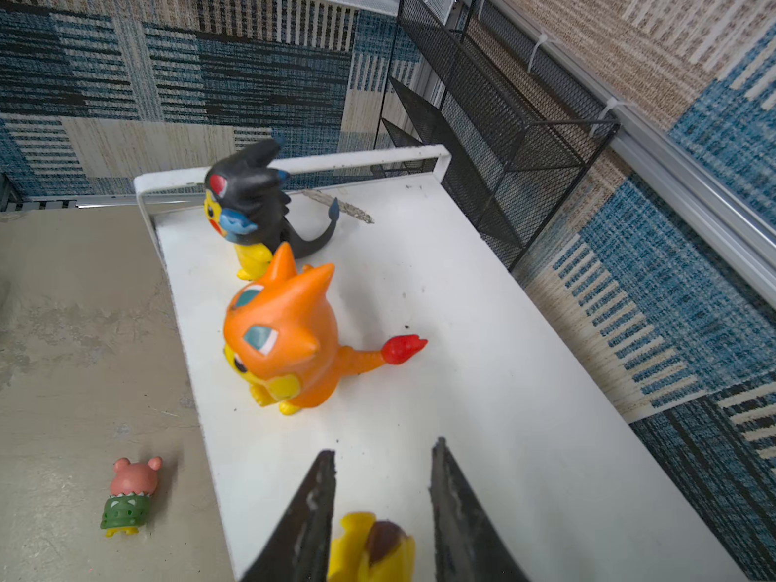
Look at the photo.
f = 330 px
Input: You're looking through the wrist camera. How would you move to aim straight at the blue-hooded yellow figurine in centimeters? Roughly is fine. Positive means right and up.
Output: -5, 5
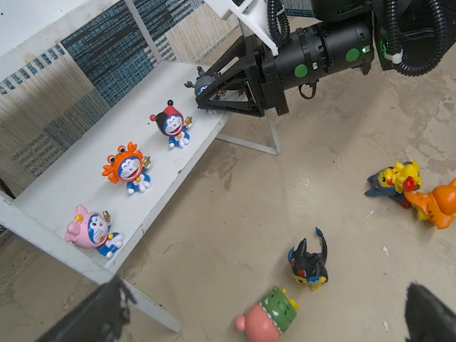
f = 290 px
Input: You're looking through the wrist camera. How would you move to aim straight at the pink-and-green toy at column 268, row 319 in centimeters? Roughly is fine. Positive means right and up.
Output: 1, -22
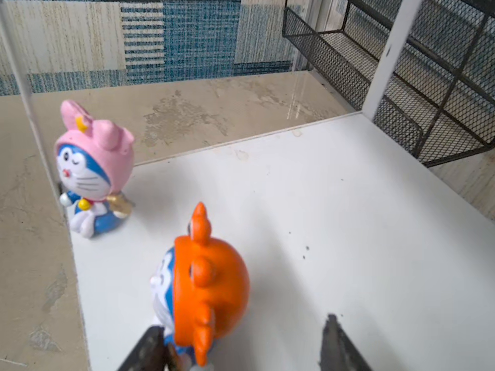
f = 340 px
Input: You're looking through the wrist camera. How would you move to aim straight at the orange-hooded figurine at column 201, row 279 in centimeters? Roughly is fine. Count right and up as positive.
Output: -1, 2
